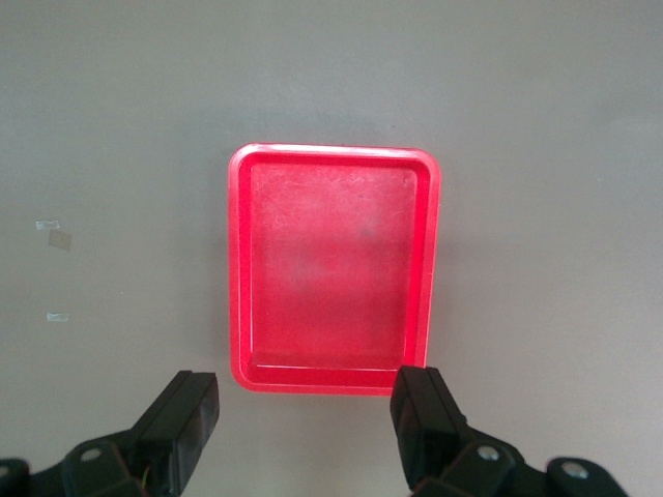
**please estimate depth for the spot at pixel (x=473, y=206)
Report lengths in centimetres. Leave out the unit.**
53.1

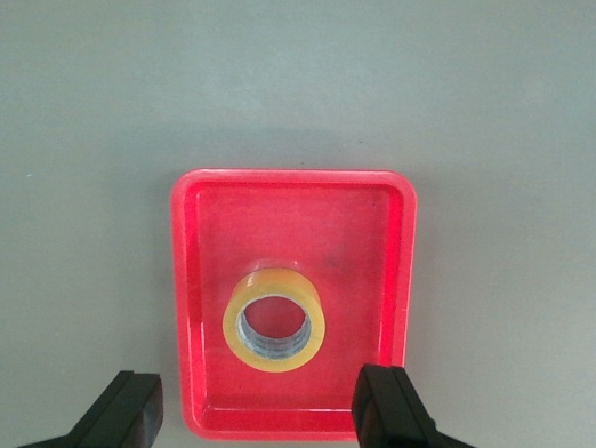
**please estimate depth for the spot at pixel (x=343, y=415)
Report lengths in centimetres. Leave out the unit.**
55.7

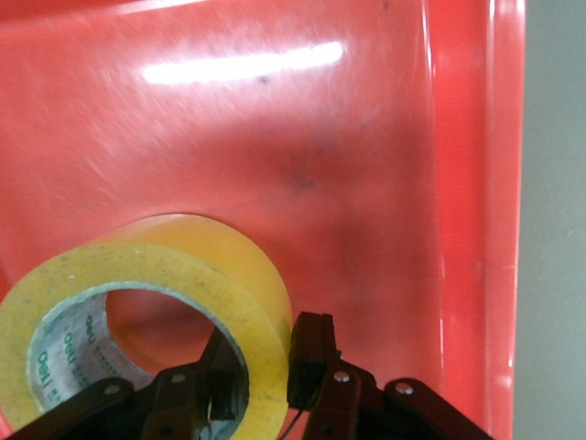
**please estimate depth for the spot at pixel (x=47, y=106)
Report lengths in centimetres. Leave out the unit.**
15.4

